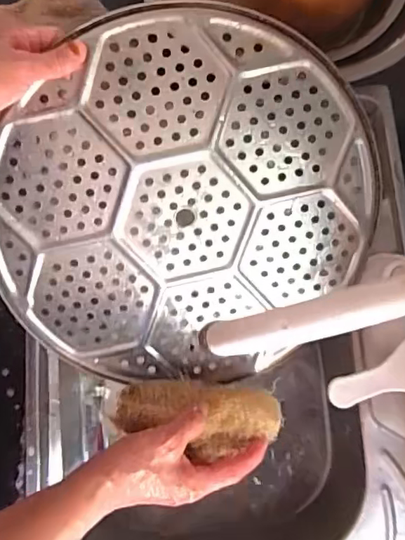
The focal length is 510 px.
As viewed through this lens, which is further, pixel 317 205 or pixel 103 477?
pixel 317 205

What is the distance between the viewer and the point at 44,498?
42.3 centimetres

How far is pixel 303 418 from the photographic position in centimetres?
64.9

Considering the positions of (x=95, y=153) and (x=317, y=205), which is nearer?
(x=95, y=153)

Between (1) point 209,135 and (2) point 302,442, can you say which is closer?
(1) point 209,135

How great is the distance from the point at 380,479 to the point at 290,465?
11.9 centimetres

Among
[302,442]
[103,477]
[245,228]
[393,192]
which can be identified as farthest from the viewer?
[302,442]

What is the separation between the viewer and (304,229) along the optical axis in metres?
0.51

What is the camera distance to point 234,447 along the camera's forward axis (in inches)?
20.20

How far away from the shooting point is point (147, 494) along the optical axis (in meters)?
0.45

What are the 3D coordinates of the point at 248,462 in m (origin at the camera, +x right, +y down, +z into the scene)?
(0.041, 0.168, 0.489)

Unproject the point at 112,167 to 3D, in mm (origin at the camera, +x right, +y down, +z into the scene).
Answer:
(-83, -96, 458)

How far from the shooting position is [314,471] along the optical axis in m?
0.63

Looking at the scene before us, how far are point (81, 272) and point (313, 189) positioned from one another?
0.24 meters

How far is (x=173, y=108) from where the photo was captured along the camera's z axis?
442 mm

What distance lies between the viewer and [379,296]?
10.77 inches

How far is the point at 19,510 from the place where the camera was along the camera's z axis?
1.355ft

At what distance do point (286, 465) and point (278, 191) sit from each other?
344mm

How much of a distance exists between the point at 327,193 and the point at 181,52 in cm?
19.2

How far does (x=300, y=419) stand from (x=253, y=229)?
0.900 feet

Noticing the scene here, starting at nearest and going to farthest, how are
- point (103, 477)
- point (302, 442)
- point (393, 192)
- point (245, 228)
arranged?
1. point (103, 477)
2. point (245, 228)
3. point (393, 192)
4. point (302, 442)

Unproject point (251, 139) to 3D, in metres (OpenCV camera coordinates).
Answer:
(0.045, -0.123, 0.462)

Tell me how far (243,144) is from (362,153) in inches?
4.52
